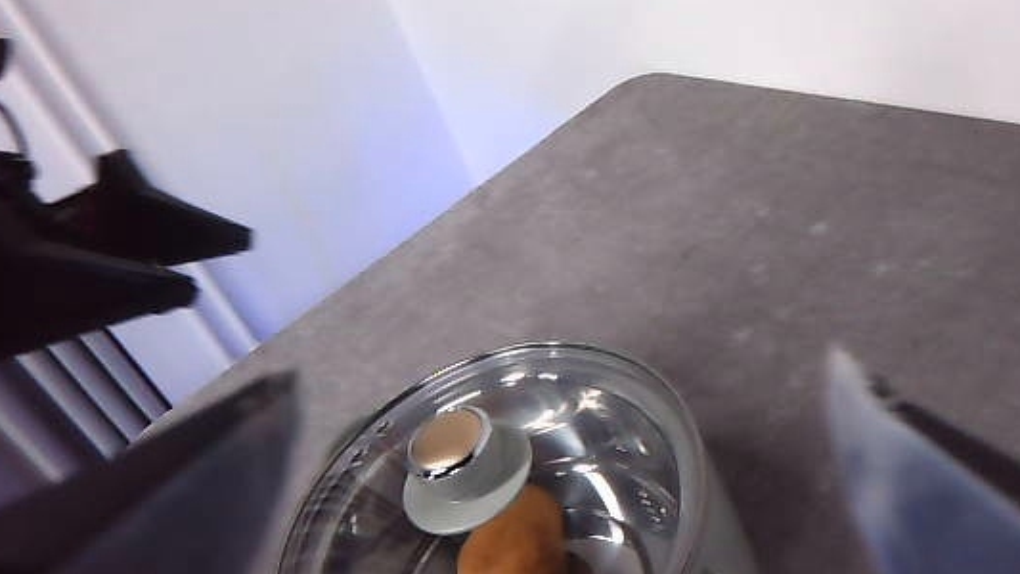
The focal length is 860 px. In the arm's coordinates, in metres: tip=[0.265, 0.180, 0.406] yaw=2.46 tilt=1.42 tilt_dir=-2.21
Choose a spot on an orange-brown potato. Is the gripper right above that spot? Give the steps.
Orange-brown potato: at (513, 569)
Spot straight below the gripper: below the image
Offset right in the image ≈ -0.104 m
Offset up in the image ≈ 0.203 m
Image right, in the arm's axes = (cos(yaw), sin(yaw)) = (cos(2.46), sin(2.46)) = (-0.777, 0.630)
Image up, in the arm's axes = (-sin(yaw), cos(yaw)) = (-0.630, -0.777)
Move = offset right × image right + offset up × image up = -0.104 × (-0.777, 0.630) + 0.203 × (-0.630, -0.777) = (-0.047, -0.223) m
New position = tip + move = (0.265, 0.180) + (-0.047, -0.223) = (0.218, -0.043) m
Length of the move = √((-0.047)² + (-0.223)²) = 0.228 m
Lined up (within 0.02 m)? 0.228 ≥ 0.02, so no
